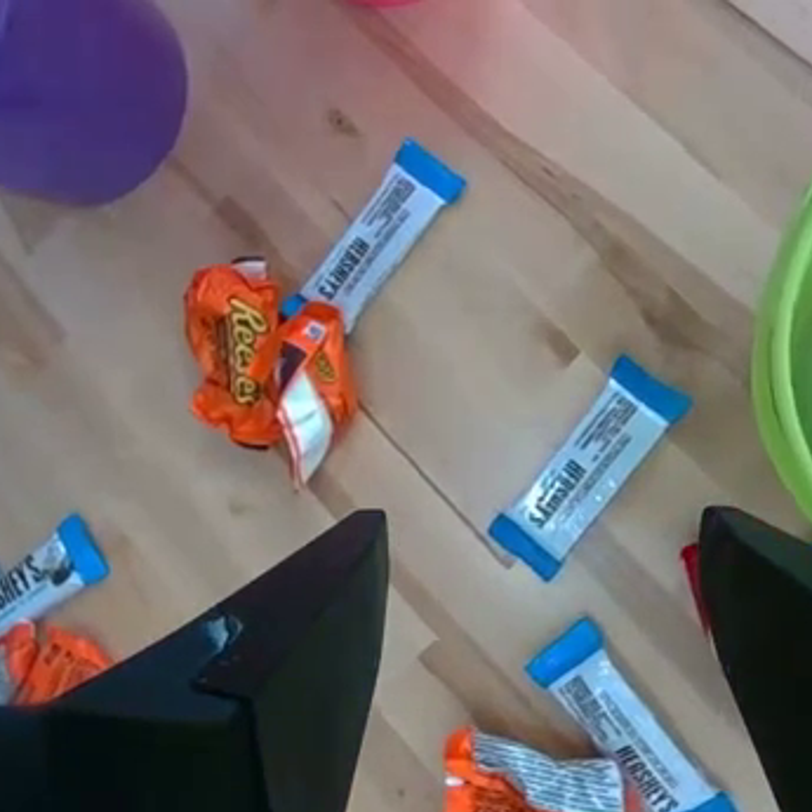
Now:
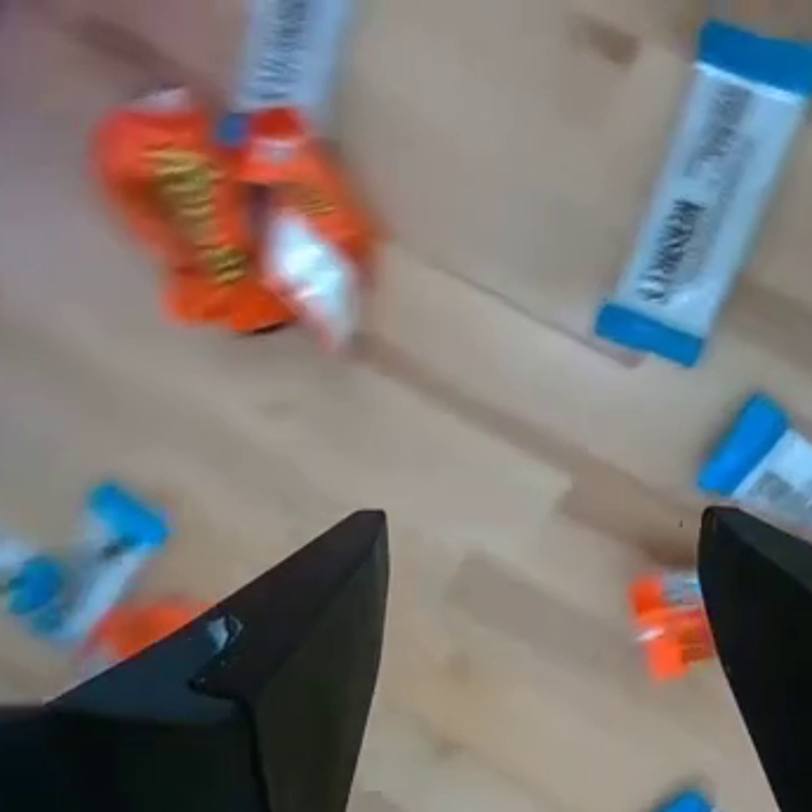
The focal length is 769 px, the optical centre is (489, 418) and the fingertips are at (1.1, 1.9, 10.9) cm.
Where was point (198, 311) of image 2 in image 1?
[211, 415]
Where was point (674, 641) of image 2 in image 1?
[468, 794]
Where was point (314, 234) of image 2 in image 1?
[317, 393]
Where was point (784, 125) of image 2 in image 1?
[652, 436]
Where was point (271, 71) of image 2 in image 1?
[335, 280]
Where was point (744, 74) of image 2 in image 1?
[636, 395]
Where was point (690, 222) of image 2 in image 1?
[576, 478]
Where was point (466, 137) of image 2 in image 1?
[446, 369]
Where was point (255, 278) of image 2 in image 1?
[263, 408]
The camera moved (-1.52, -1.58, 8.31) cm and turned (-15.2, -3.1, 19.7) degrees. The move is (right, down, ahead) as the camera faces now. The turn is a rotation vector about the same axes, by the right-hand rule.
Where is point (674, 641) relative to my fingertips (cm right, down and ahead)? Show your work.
Match in image 1: (468, 794)
Lens distortion: small
Without the rotation = (468, 794) rotated by (15.2, 3.1, -19.7) degrees = (594, 550)
Disparity in y = 550 - 641 = -91 px
Pixels from centre = 550 - 418 = 132 px
Depth = (focal length * move down - pixels from centre * move ahead) / disparity = (769 * (-1.58) - 132 * 8.31) / (-91) = (-1215.02 - 1096.92) / (-91) = -2311.94 / (-91) = 25.4 cm
Right of the camera = (x - centre x) * depth / focal length = (674 - 489) * 25.4 / 769 = 6.1 cm
Down from the camera = (y - centre y) * depth / focal length = (641 - 418) * 25.4 / 769 = 7.4 cm
From the fingertips = (right, down, depth) - fingertips = (6.1, 7.4, 25.4) - (1.1, 1.9, 10.9) = (5.0, 5.5, 14.5) cm
Between the fingers? no
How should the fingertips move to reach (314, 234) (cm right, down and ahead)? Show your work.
Match in image 1: (317, 393)
Lens distortion: small
Without the rotation = (317, 393) rotated by (15.2, 3.1, -19.7) degrees = (321, 243)
Disparity in y = 243 - 234 = 9 px, too small to triangulate
Depth: about 23.5 cm
Right of the camera = (x - centre x) * depth / focal length = (314 - 489) * 23.5 / 769 = -5.3 cm
Down from the camera = (y - centre y) * depth / focal length = (234 - 418) * 23.5 / 769 = -5.6 cm
From the fingertips = (right, down, depth) - fingertips = (-5.3, -5.6, 23.5) - (1.1, 1.9, 10.9) = (-6.4, -7.5, 12.6) cm
Between the fingers? no
